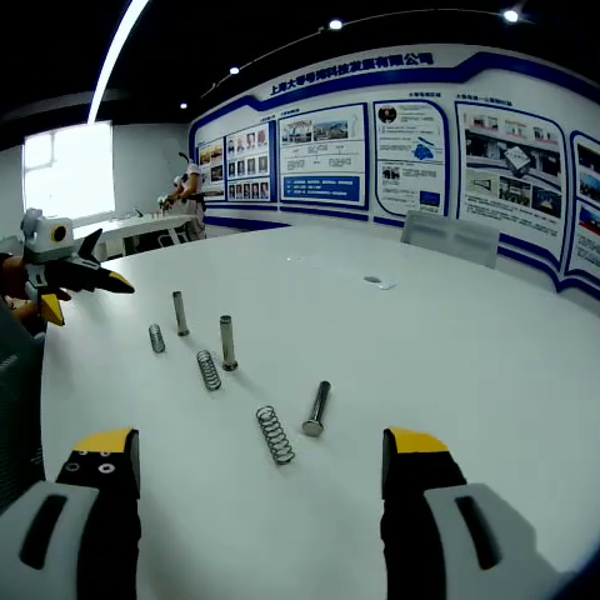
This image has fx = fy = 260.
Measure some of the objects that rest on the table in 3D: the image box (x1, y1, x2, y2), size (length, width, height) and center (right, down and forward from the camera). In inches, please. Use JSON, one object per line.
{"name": "metal pin", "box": [302, 381, 331, 436], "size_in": [2.1, 0.6, 0.6], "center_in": [0.7, 3.6, 8.2]}

